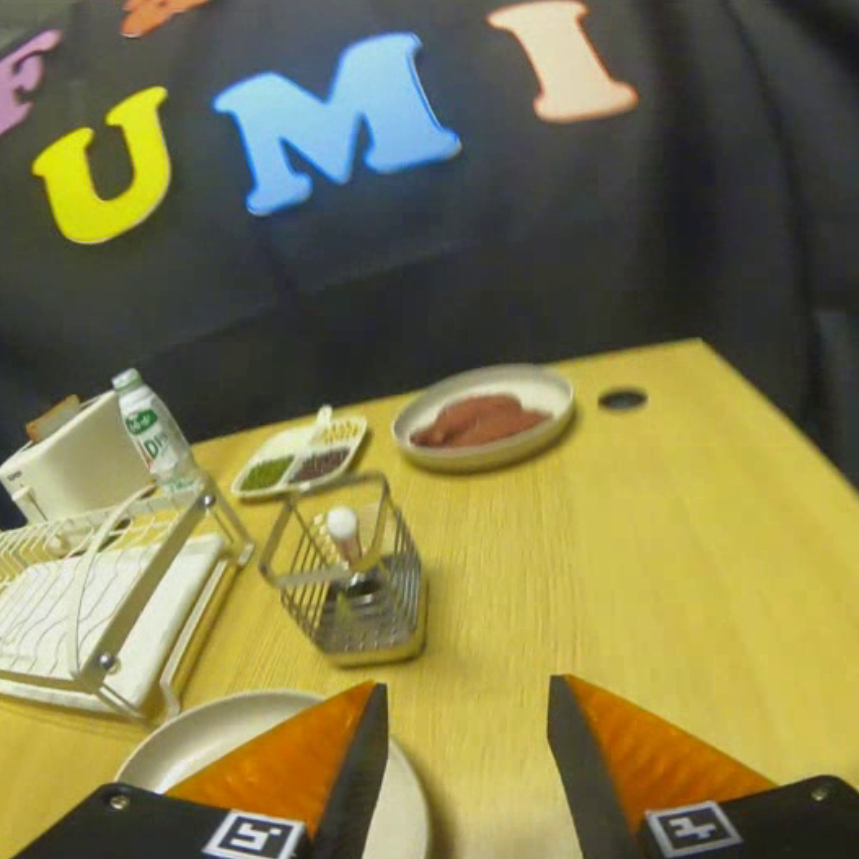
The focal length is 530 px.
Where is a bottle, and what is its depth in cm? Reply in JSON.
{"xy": [154, 432], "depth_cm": 55.5}
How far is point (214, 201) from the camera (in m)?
0.65
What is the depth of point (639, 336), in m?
0.77
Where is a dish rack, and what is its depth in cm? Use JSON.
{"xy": [44, 633], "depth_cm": 38.6}
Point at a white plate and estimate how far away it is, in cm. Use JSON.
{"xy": [530, 383], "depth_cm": 63.0}
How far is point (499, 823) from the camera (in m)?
0.20
